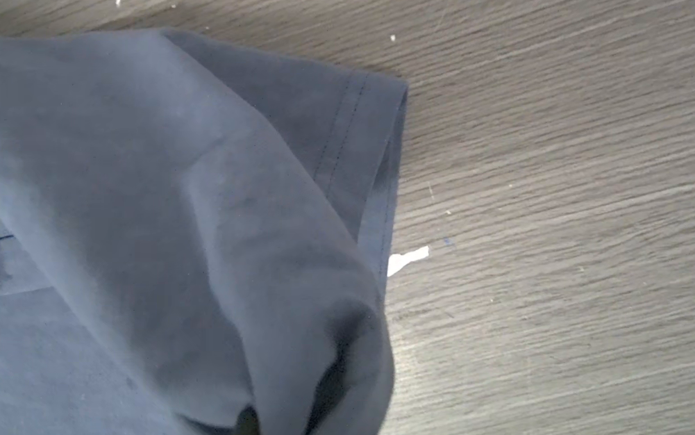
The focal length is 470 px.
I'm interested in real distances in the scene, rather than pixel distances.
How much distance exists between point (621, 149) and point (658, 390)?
9.6 cm

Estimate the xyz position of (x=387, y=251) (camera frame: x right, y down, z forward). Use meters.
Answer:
(0.015, 0.013, 0.199)

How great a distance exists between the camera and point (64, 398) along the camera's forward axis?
0.699ft

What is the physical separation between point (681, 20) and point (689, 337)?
0.119 meters

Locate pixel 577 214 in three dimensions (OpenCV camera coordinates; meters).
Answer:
(0.094, -0.002, 0.200)

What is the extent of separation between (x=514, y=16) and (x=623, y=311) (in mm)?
123

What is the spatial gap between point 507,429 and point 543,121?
126mm

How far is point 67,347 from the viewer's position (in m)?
0.210

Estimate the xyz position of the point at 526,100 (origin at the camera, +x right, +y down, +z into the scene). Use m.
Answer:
(0.072, -0.045, 0.194)

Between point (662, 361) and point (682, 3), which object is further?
point (662, 361)

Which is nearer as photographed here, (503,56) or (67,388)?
(503,56)

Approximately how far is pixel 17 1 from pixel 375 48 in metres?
0.166

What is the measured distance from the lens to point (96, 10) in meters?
0.198

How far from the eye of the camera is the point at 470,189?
0.201 meters

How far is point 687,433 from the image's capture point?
0.211m

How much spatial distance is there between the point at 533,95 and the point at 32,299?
0.239 meters

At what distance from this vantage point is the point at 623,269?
0.203 m

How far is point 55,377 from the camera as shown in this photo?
8.38 inches

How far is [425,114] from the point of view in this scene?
7.77 inches

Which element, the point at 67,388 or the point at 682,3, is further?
the point at 67,388

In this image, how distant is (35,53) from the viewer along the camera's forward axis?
0.179 meters
